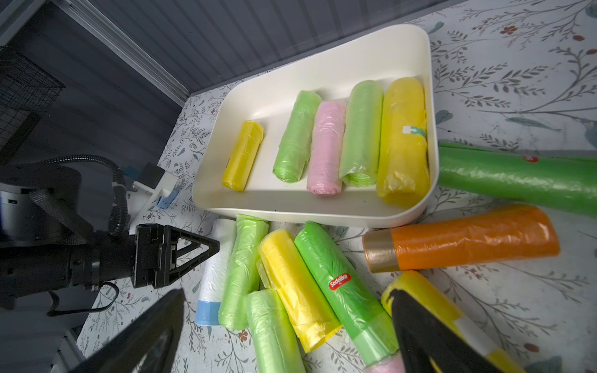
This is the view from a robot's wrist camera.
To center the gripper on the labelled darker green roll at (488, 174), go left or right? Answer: right
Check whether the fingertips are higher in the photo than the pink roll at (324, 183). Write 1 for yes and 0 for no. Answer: 0
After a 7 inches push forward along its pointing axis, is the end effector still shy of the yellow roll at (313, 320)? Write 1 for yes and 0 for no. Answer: 0
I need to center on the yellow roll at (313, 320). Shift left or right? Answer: right
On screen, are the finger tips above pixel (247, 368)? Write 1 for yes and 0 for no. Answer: 1
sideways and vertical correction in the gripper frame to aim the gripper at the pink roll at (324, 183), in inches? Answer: right 1.8 / down 1.5
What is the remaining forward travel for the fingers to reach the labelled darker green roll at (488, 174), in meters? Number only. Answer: 0.126
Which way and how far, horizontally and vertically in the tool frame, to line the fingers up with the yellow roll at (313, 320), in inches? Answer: right 1.0 / down 5.3
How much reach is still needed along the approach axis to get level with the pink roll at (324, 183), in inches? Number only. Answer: 7.5
